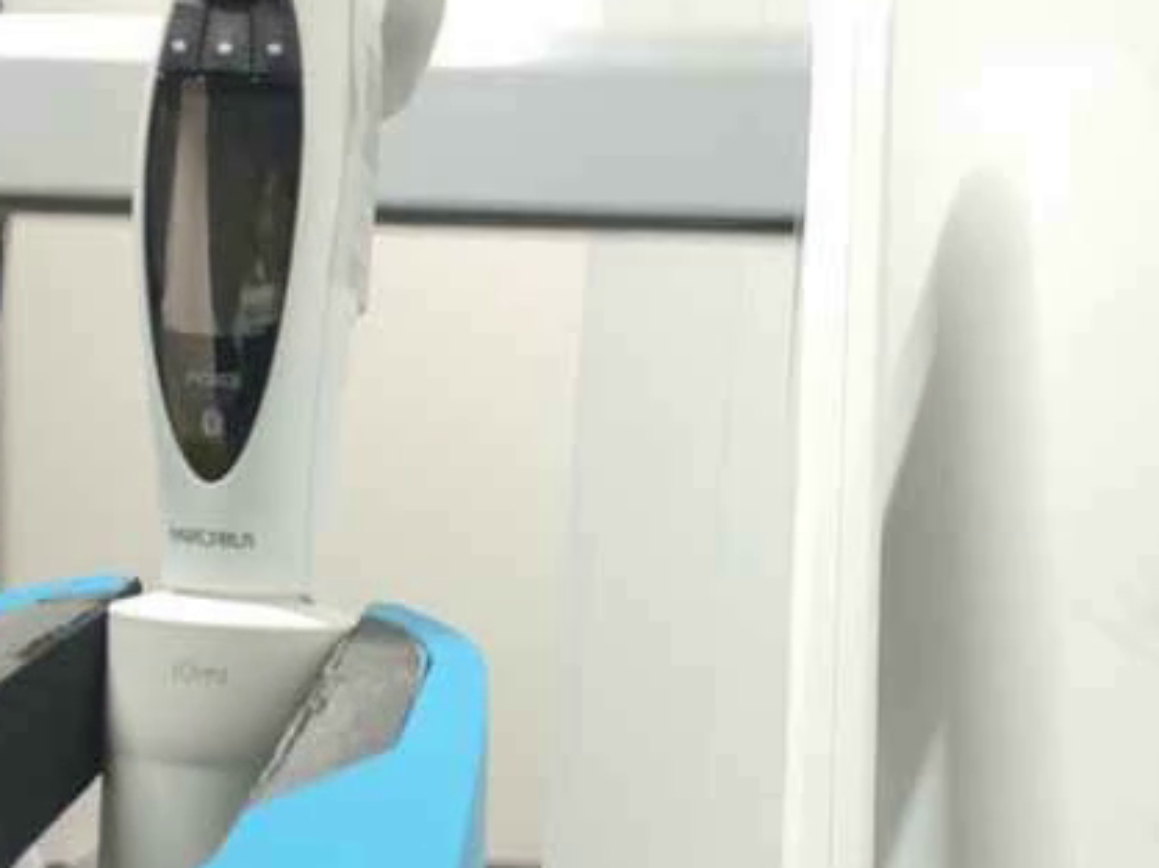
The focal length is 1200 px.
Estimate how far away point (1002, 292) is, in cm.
32.2
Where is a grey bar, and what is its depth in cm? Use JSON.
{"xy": [603, 131], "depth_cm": 30.8}
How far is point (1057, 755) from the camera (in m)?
0.301
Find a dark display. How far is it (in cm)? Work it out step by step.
Pixel: (228, 109)
Endpoints: (146, 191), (298, 203)
Apparent size = √((298 − 146)² + (203 − 191)²) = 152 px
Physical size ≈ 1.5 cm
Depth = focal length × physical size / apparent size = 1200 × 1.5 / 152 = 11.8 cm
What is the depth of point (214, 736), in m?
0.124
